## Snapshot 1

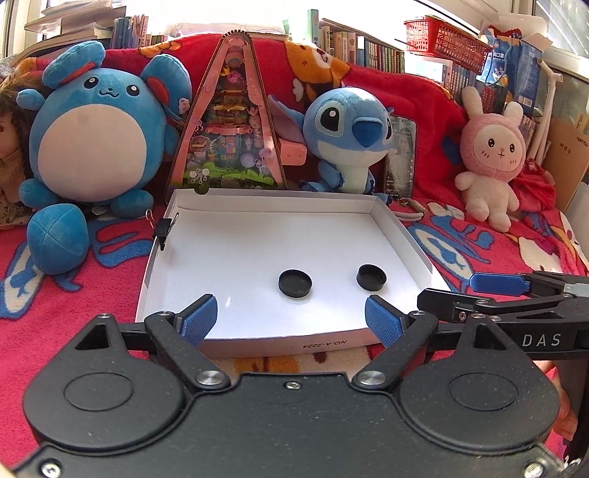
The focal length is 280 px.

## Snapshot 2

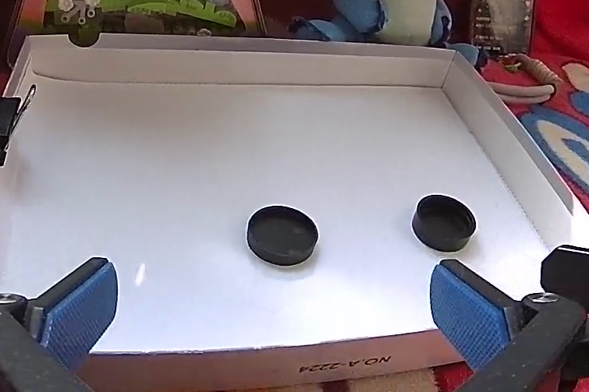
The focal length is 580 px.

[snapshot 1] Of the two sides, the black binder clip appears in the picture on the left.
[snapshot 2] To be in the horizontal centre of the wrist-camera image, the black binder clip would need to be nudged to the right.
